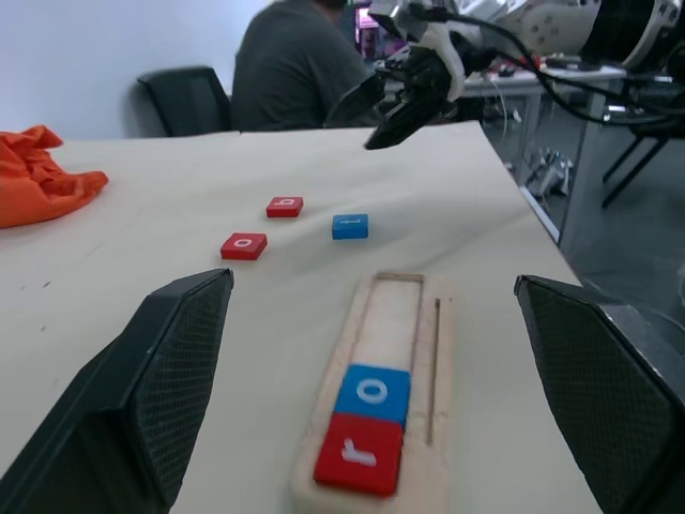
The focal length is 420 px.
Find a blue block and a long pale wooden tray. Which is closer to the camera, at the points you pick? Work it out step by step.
Blue block: at (371, 391), depth: about 18.7 cm
Long pale wooden tray: at (424, 470), depth: about 15.7 cm
Comparison: 15.7 < 18.7
Closer to the camera: long pale wooden tray
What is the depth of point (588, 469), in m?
0.074
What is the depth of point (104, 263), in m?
0.330
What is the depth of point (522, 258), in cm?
30.0
